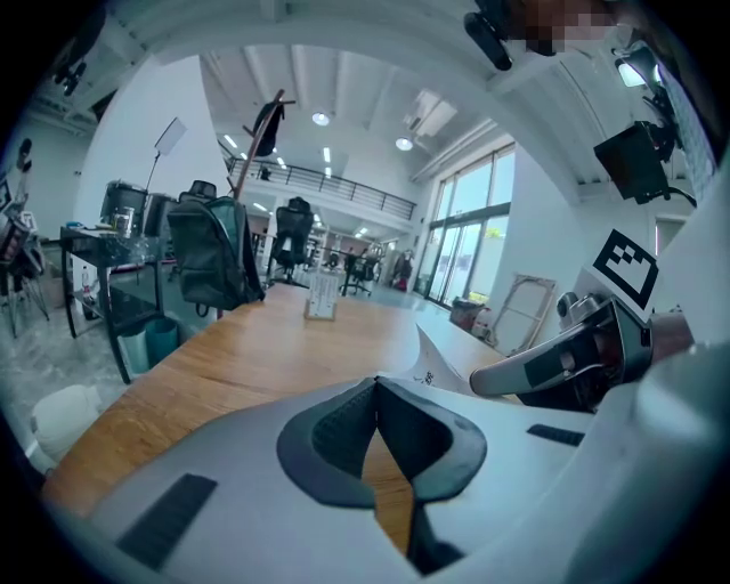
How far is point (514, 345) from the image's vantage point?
1992 mm

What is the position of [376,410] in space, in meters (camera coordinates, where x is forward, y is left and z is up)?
(0.094, -0.003, -0.072)

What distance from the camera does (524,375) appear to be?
0.097 meters

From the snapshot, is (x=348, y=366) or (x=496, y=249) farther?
(x=496, y=249)

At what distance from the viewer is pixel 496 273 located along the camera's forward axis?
2.770 m

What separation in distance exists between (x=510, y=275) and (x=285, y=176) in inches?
263.45

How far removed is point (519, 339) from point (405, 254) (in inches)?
164.30

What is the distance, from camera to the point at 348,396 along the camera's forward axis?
0.078 m

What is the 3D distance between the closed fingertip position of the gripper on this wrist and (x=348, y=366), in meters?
0.257

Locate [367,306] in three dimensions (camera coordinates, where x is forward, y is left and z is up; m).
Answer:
(0.874, 0.020, -0.066)

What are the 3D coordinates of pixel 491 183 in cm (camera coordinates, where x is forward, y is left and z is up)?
(314.9, -276.7, 256.9)

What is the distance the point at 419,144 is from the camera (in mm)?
4184

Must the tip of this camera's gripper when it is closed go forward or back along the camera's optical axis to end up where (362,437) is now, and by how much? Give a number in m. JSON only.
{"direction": "back", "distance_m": 0.031}

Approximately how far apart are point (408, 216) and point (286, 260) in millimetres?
5047

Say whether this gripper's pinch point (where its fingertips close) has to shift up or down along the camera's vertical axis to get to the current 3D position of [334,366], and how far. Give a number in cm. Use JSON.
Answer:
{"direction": "down", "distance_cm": 9.5}

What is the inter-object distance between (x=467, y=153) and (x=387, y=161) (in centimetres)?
256.7

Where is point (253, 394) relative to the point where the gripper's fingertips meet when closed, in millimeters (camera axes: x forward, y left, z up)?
(90, 178, -92)

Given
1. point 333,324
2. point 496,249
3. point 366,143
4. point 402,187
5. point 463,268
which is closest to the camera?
point 333,324

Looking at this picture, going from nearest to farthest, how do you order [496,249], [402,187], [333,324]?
[333,324] < [496,249] < [402,187]

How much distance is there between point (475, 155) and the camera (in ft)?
11.156

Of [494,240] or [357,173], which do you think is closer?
[494,240]

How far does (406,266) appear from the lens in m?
5.499

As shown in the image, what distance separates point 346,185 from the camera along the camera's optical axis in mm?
5128

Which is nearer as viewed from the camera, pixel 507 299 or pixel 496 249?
pixel 507 299

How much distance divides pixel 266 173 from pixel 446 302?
6848 mm

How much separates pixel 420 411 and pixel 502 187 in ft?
15.237

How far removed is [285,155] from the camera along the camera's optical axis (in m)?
4.339
